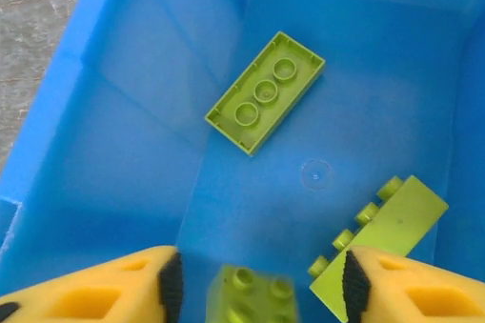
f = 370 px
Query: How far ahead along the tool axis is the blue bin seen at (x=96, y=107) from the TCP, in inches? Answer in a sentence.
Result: The forward offset of the blue bin seen at (x=96, y=107) from the gripper's fingertips along the tool axis is 1.3 inches.
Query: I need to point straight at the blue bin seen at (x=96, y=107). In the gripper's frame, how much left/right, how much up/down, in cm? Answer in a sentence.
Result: In gripper coordinates, pointing the fingers straight at the blue bin seen at (x=96, y=107) calls for a shift of 5.0 centimeters left and 2.8 centimeters up.
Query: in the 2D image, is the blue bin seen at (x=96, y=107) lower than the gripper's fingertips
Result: No.
